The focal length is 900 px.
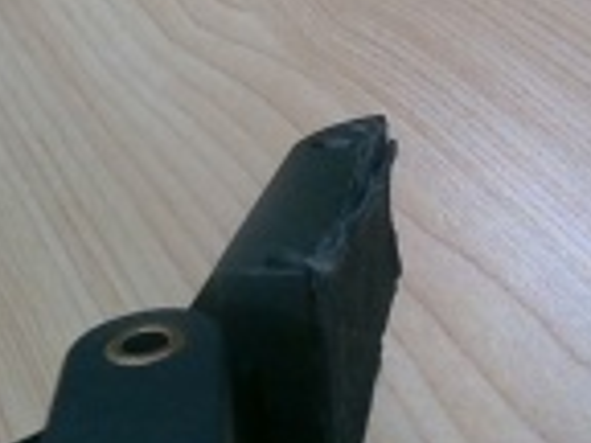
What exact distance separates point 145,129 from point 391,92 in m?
0.071

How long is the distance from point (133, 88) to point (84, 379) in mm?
205

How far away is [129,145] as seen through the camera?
0.839 feet

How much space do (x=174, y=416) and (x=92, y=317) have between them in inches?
6.54

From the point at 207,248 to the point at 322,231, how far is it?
0.479 ft

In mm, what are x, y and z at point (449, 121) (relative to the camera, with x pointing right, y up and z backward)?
(37, 24, -211)

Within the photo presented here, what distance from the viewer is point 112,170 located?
253 millimetres

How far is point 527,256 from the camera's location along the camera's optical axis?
184 mm

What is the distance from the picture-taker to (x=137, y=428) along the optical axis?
0.218 feet

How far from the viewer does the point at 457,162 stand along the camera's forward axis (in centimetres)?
20.4

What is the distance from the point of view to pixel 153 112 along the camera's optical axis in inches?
10.20

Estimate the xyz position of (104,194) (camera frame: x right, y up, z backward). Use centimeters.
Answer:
(-4.7, 0.8, -24.9)

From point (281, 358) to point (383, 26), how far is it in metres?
0.176

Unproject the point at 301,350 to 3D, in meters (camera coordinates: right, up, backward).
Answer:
(0.001, -0.010, -0.075)

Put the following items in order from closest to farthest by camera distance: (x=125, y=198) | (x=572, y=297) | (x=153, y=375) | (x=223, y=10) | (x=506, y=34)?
(x=153, y=375) < (x=572, y=297) < (x=506, y=34) < (x=125, y=198) < (x=223, y=10)

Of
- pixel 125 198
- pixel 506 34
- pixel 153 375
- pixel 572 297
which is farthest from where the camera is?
pixel 125 198

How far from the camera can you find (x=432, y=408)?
0.579 ft

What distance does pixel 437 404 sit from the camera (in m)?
0.176

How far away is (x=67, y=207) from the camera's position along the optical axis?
0.253m

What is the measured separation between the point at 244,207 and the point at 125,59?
78mm

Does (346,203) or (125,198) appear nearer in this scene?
(346,203)

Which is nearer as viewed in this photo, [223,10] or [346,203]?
[346,203]
